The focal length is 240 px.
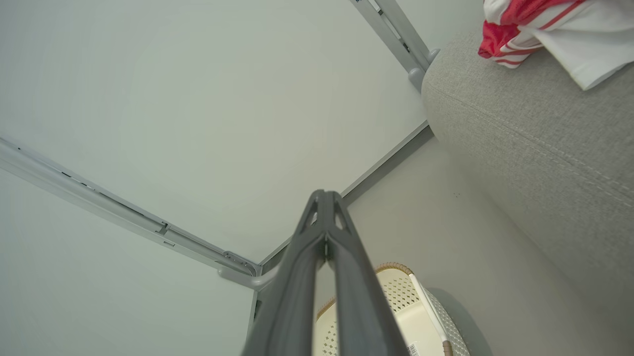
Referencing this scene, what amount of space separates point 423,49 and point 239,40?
19.64 inches

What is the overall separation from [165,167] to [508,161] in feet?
2.96

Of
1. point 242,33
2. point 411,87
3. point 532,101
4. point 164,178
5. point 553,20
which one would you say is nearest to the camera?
point 553,20

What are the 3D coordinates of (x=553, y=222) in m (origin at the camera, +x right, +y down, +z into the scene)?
(0.221, 0.041, 0.219)

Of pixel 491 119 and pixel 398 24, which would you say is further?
pixel 398 24

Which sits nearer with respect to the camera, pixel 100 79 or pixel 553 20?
pixel 553 20

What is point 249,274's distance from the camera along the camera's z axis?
104.2 centimetres

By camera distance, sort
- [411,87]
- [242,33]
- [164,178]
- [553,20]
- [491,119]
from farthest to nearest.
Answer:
[164,178]
[411,87]
[242,33]
[491,119]
[553,20]

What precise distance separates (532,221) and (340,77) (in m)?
0.57

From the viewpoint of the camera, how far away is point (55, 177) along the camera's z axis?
2.375ft

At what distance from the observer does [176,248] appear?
0.85 metres

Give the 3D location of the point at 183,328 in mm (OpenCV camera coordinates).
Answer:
(-397, 449, 708)

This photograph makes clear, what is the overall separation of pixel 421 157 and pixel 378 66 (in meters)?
0.33

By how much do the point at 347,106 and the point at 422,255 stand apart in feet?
1.53

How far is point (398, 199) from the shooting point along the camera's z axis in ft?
2.56

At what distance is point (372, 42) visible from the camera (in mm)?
650

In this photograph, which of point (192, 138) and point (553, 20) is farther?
point (192, 138)

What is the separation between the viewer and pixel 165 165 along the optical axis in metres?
0.81

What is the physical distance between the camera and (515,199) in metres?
0.27

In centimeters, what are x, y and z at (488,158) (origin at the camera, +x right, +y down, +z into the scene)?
(20.7, -2.3, 28.9)

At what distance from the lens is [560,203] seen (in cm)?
20.3

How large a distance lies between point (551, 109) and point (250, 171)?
76.7 centimetres

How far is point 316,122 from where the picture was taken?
76.0 cm
